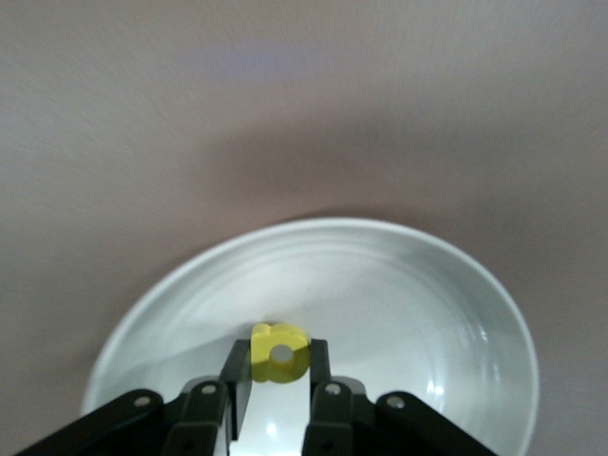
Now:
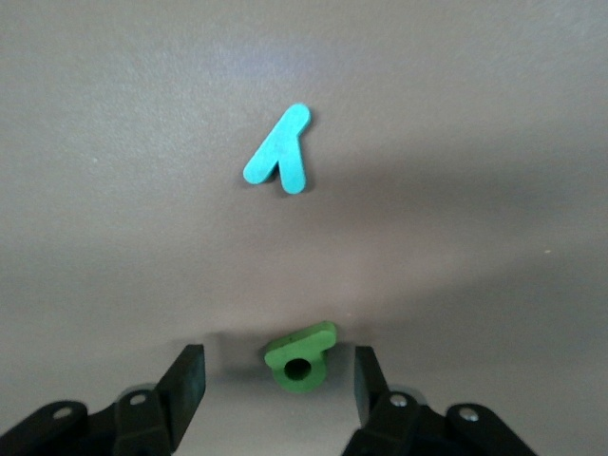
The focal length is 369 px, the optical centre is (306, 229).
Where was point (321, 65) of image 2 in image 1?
out of view
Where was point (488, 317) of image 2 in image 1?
out of view
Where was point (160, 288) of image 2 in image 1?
out of view
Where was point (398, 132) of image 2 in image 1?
out of view
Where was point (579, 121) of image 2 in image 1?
out of view
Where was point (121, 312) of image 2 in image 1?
out of view
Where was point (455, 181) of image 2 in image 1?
out of view
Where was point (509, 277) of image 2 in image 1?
out of view
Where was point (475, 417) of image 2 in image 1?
on the gripper
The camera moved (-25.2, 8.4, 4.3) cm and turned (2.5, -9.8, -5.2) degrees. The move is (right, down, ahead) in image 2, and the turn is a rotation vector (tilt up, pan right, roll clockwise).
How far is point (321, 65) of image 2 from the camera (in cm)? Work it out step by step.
Match in image 1: out of view, so can't triangulate
Depth by eye: about 13.9 cm
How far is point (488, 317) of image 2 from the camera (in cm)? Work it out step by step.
Match in image 1: out of view, so can't triangulate
Depth by eye: about 15.5 cm
